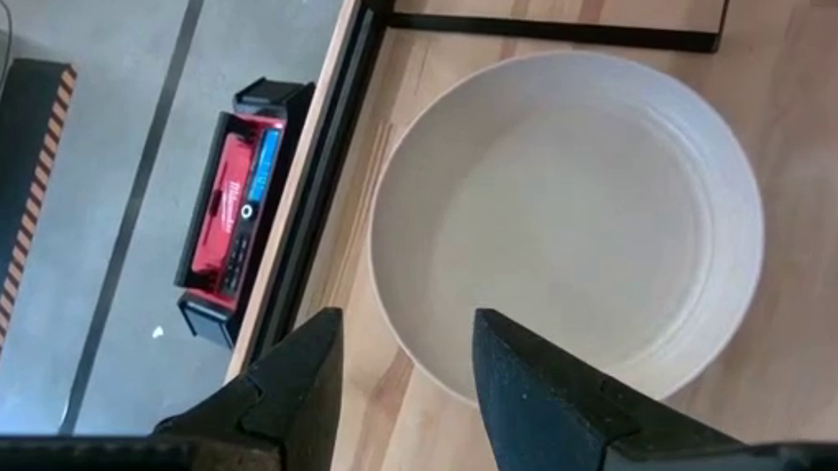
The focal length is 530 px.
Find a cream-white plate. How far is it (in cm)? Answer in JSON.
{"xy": [566, 217], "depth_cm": 30.2}
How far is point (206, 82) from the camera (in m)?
1.70
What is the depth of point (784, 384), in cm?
24.6
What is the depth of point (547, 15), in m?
0.32
